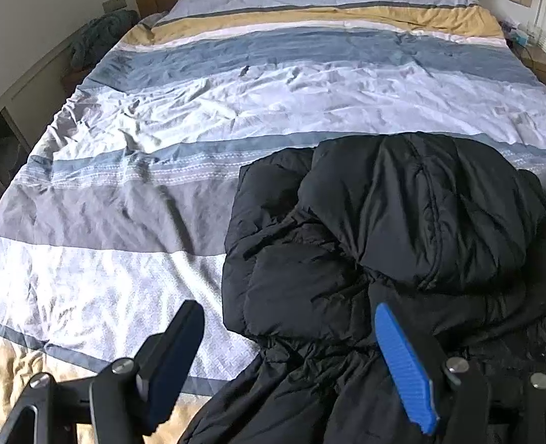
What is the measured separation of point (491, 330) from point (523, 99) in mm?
771

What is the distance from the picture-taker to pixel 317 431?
249 millimetres

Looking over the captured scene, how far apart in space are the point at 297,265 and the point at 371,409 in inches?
6.73

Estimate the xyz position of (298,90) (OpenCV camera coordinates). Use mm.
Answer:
(58, -314, 691)

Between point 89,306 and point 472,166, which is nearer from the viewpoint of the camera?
point 472,166

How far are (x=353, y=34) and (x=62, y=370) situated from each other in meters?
1.174

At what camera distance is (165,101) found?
74.1 centimetres

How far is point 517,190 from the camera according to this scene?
31.0cm

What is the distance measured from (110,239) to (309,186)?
35.4cm

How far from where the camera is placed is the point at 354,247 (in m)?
0.325

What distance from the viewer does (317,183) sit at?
35.6 centimetres

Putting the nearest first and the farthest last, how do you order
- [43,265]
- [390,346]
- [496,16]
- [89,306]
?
[390,346], [89,306], [43,265], [496,16]

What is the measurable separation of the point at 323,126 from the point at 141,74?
0.688 metres

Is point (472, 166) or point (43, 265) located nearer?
point (472, 166)

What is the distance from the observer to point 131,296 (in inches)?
16.43

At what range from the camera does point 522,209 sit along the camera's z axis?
294 millimetres

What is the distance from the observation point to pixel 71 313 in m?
0.408

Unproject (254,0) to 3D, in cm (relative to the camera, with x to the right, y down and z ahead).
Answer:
(-9.2, -94.0, 107.3)

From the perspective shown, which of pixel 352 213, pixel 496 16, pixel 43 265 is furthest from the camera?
pixel 496 16

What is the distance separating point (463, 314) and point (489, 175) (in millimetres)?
189

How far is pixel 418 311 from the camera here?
0.272 meters

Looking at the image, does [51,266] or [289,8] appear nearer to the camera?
[51,266]

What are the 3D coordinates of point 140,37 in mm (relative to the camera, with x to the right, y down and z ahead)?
(-586, -791, 1075)
